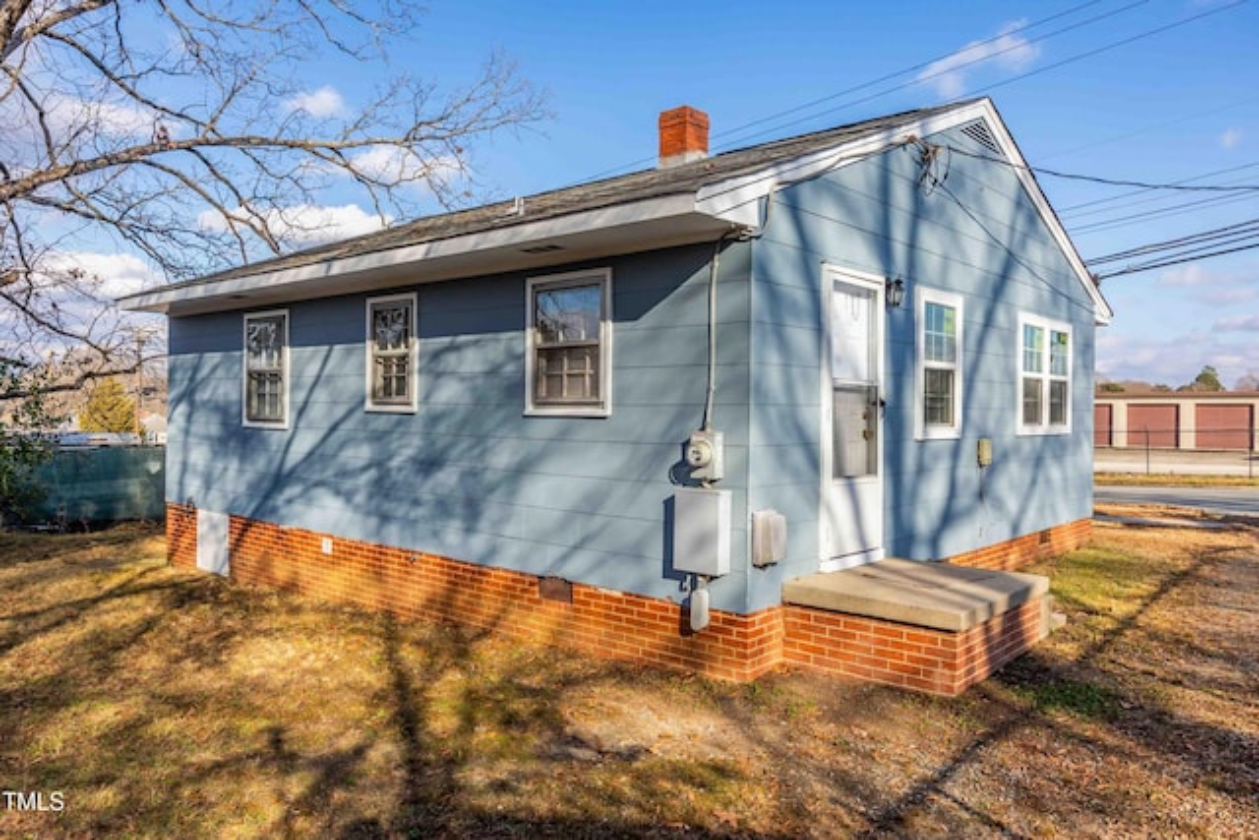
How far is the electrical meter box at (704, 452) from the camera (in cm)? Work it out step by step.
Edges: (704, 429), (704, 482)
Real span: about 35.6 cm
Span in the image = 482 - 429 = 53 px
Focal length: about 830 px
Distance from the camera = focal length * real span / span in the image = 830 * 35.6 / 53 = 557.5 cm
